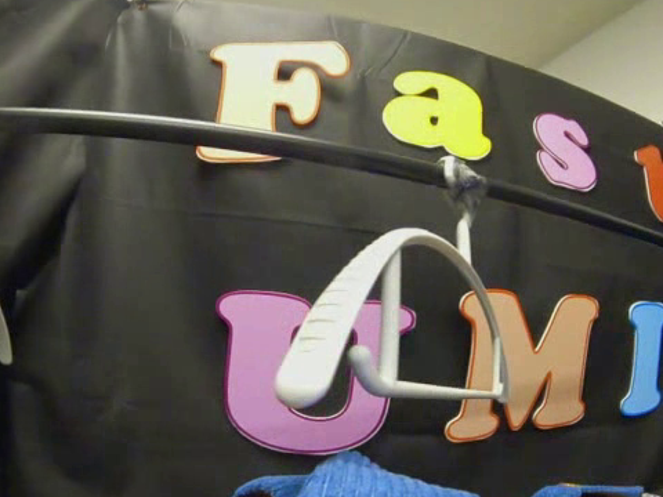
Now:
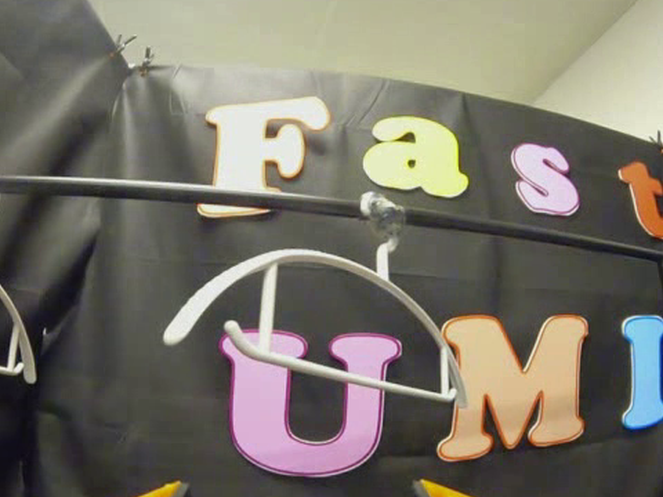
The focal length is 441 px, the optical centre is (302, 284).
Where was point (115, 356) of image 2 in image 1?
[97, 318]
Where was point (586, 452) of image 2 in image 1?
[584, 436]
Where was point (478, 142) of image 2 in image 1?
[500, 106]
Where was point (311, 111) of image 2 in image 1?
[329, 56]
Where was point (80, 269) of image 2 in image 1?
[61, 218]
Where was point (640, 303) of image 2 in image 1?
[646, 288]
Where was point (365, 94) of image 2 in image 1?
[385, 45]
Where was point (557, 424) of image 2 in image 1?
[560, 407]
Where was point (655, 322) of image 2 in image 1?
[659, 309]
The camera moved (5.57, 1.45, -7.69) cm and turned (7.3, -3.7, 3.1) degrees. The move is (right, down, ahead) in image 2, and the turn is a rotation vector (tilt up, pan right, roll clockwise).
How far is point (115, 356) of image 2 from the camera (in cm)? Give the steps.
In image 1: (97, 318)
Lens distortion: too large to triangulate
Estimated depth ≈ 70.3 cm
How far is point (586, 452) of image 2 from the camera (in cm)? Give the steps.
In image 1: (584, 436)
Lens distortion: too large to triangulate
Estimated depth ≈ 68.6 cm
